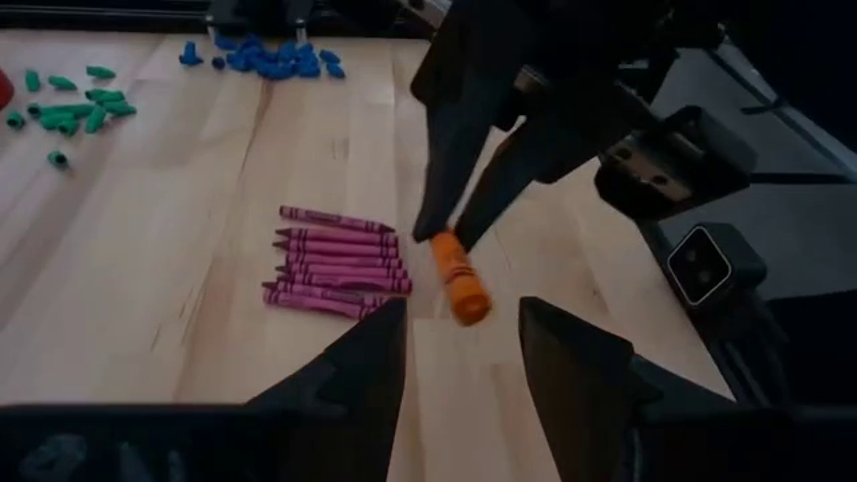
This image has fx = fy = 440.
Quick sanity check: is the orange crayon at <459, 276> closer than 3 cm to the end effector tips? (yes/no)
Answer:
Yes
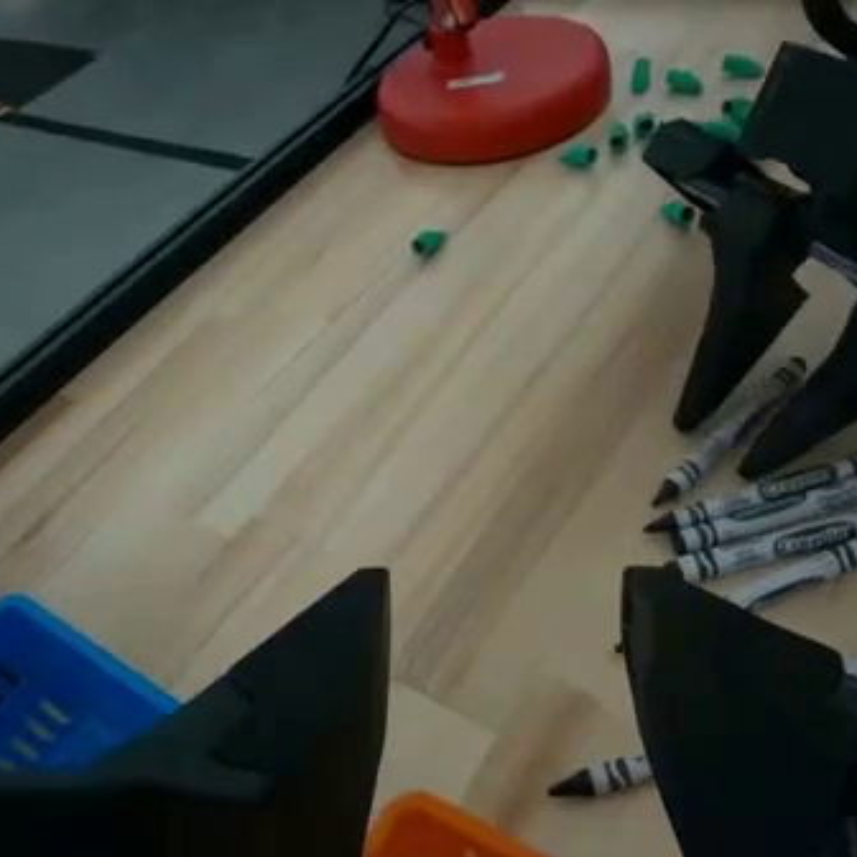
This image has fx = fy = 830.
Quick sanity check: is the orange basket at <465, 855> closer than 6 cm to the end effector tips? (yes/no)
Answer:
No
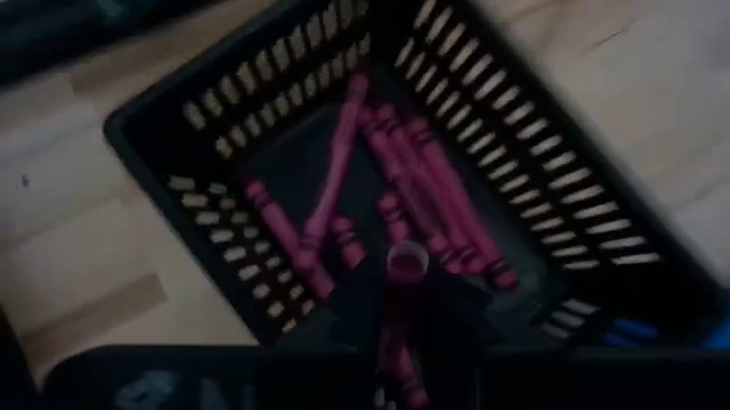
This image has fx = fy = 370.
Quick sanity check: is the black basket at <536, 171> closer than 13 cm to the end effector tips? (yes/no)
Answer:
Yes
